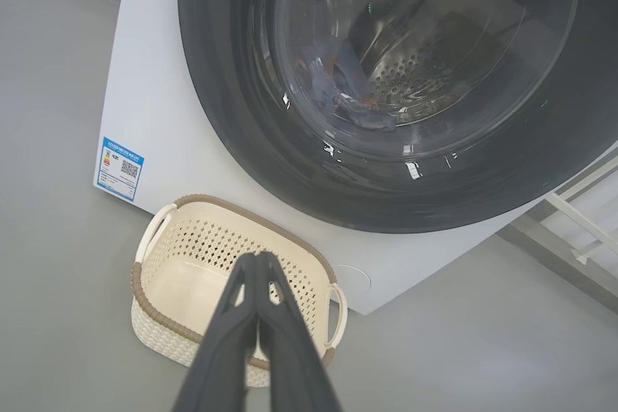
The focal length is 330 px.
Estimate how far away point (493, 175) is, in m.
0.38
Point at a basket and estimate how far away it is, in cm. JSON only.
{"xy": [202, 231], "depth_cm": 56.0}
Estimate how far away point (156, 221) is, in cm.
42.2
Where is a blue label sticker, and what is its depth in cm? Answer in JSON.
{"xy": [120, 165], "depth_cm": 53.1}
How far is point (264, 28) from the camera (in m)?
0.37
